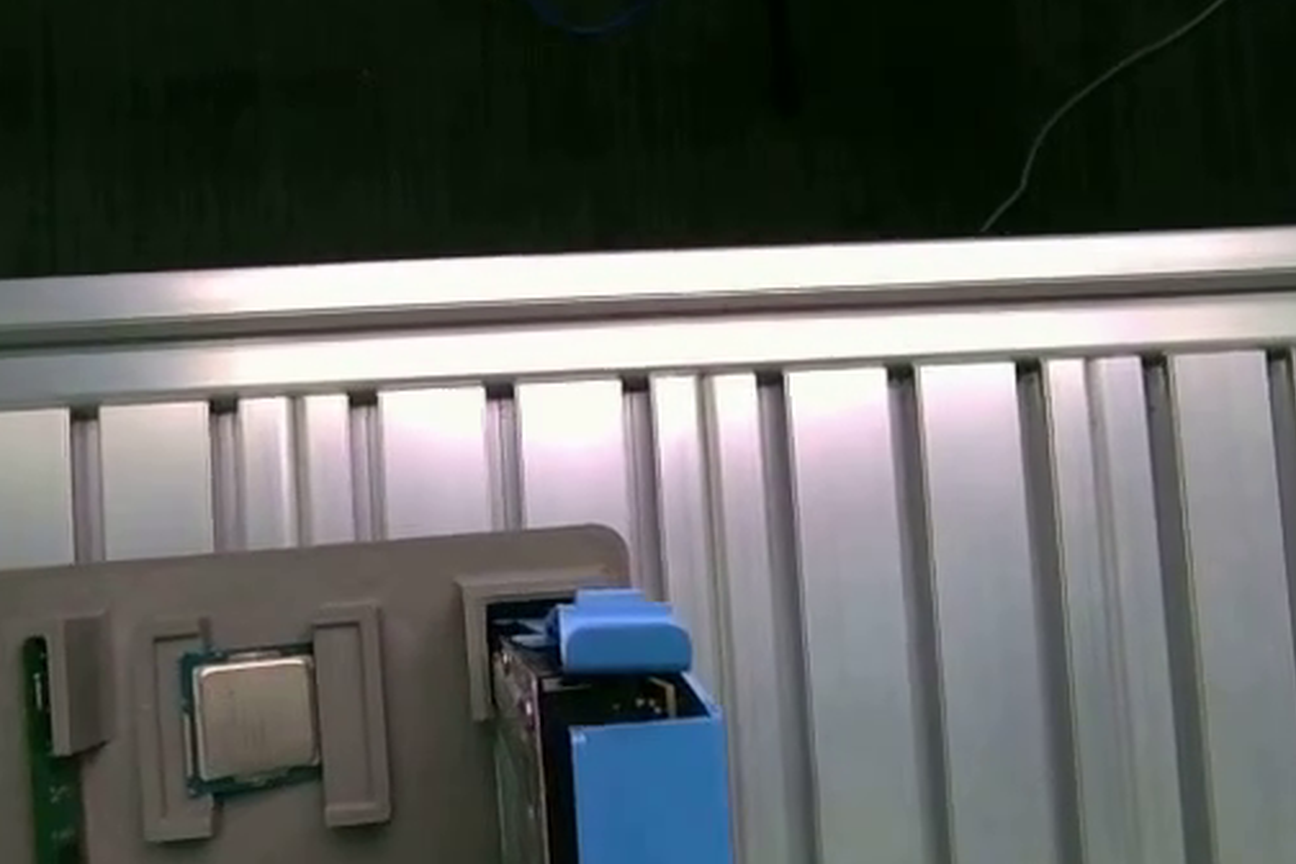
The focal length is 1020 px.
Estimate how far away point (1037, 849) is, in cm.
29.3
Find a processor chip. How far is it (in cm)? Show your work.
Position in the image: (250, 700)
Edge pixels: (245, 652), (254, 788)
Apparent span = √((254 − 245)² + (788 − 652)²) = 136 px
Real span ≈ 3.6 cm
Distance from the camera = focal length × real span / apparent span = 1020 × 3.6 / 136 = 27.0 cm
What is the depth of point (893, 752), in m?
0.29
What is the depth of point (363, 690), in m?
0.27
